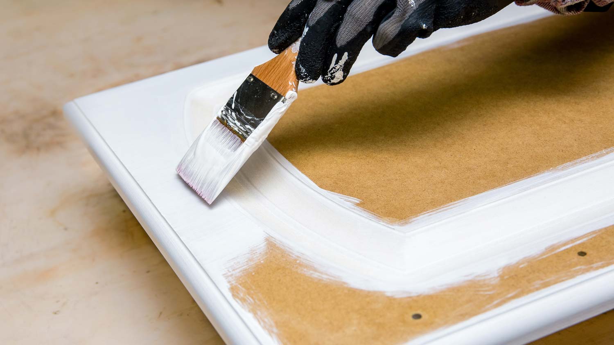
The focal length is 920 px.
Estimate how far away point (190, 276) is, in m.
0.677
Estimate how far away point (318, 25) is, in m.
0.708
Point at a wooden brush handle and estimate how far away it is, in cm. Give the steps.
Location: (280, 71)
Opposite edges: (269, 86), (298, 41)
Apparent size = √((298 − 269)² + (86 − 41)²) = 54 px
Physical size ≈ 4.2 cm
Distance from the camera = focal length × physical size ÷ apparent size = 920 × 4.2 ÷ 54 = 71.6 cm
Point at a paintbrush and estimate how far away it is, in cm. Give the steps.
Location: (240, 126)
Opposite edges: (193, 188), (298, 42)
Apparent size = √((298 − 193)² + (188 − 42)²) = 180 px
Physical size ≈ 14.3 cm
Distance from the camera = focal length × physical size ÷ apparent size = 920 × 14.3 ÷ 180 = 73.1 cm
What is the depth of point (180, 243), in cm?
69.9
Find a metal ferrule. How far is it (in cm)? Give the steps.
Location: (249, 106)
Opposite edges: (228, 127), (268, 86)
Apparent size = √((268 − 228)² + (127 − 86)²) = 57 px
Physical size ≈ 4.6 cm
Distance from the camera = focal length × physical size ÷ apparent size = 920 × 4.6 ÷ 57 = 74.2 cm
